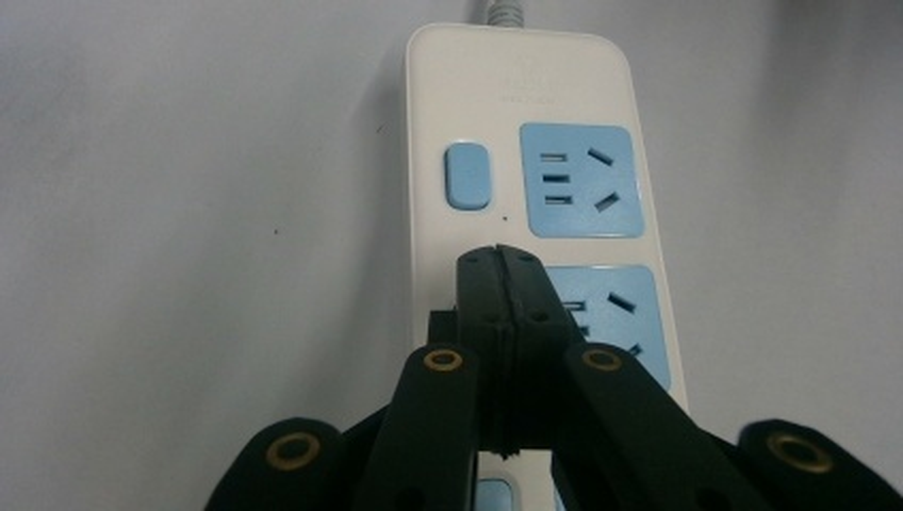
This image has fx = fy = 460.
From the camera, how far is the small blue switch button located at (x=469, y=179)? (Unit: metres)
=> 0.124 metres
width of the small blue switch button located at (x=469, y=179)? (Unit: metres)
=> 0.012 metres
